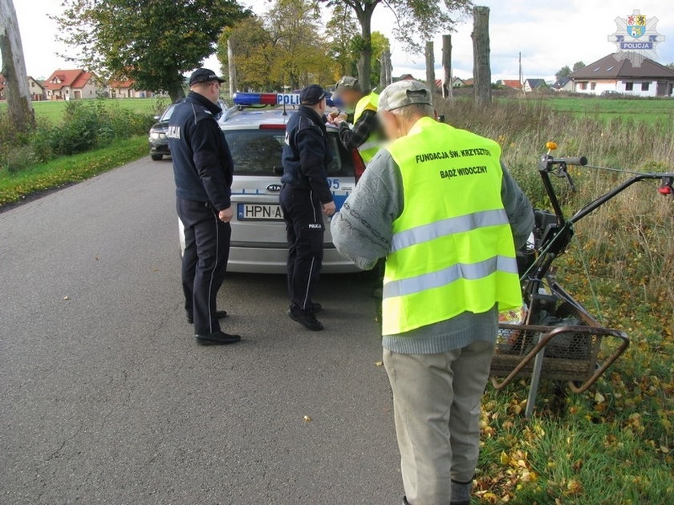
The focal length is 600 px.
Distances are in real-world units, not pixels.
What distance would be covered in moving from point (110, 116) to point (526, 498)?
2454 cm

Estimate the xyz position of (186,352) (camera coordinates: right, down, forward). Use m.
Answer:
(-1.16, 0.77, 4.64)

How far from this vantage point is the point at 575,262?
6.38 m

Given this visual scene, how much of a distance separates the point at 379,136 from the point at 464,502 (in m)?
2.03

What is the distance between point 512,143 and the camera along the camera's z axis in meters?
9.85

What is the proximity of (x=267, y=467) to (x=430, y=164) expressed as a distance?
6.20 feet

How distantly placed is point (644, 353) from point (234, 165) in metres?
3.67

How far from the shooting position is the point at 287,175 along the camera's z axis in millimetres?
4871

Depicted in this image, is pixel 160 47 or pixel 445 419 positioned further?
pixel 160 47

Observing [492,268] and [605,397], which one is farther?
[605,397]

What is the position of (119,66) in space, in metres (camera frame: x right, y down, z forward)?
(-9.82, -8.41, 27.05)

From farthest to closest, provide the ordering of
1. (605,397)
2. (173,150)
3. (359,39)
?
1. (359,39)
2. (173,150)
3. (605,397)

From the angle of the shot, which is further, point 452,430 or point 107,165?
point 107,165

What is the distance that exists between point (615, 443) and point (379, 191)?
6.64ft

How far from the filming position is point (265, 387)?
410cm

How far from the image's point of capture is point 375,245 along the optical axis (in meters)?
2.39

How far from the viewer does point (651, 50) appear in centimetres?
2870

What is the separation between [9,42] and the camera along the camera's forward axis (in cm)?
1764

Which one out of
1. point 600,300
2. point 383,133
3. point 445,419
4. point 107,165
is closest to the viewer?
point 445,419

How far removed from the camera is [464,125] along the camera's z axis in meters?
13.3

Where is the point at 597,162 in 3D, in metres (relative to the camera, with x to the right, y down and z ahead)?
(3.63, -1.26, 8.37)

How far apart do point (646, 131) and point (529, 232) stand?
25.8 feet

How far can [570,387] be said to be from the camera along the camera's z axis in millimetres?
3559
